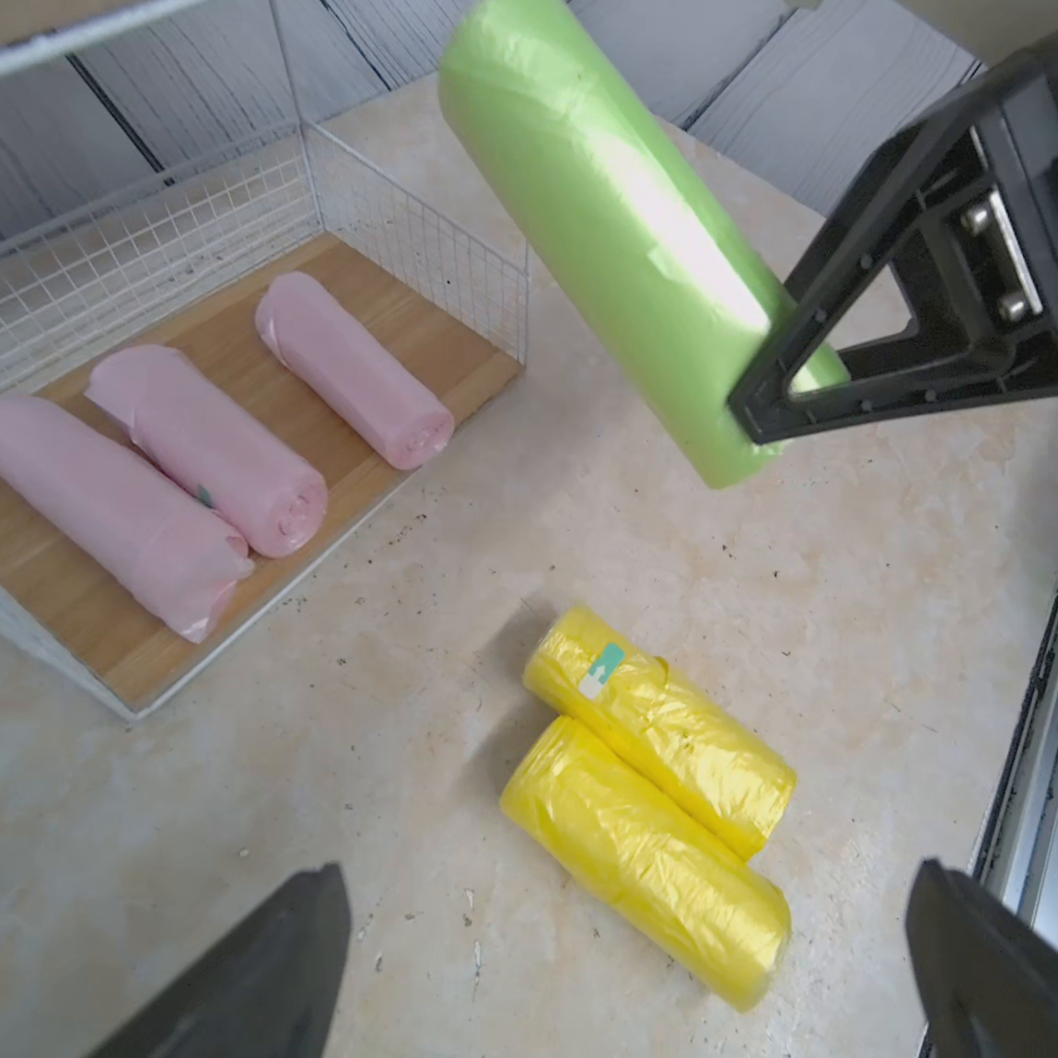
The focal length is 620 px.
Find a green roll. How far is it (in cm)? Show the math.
Position in the image: (672, 288)
Edge pixels: (557, 279), (696, 175)
Size in the image = √((696 - 557)² + (279 - 175)²) = 174 px
True size ≈ 4.6 cm
Depth = focal length × true size / size in the image = 620 × 4.6 / 174 = 16.4 cm
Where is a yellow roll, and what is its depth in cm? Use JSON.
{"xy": [629, 844], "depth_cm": 26.3}
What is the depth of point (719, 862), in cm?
26.9
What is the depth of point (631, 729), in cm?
28.8
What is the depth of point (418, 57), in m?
0.612
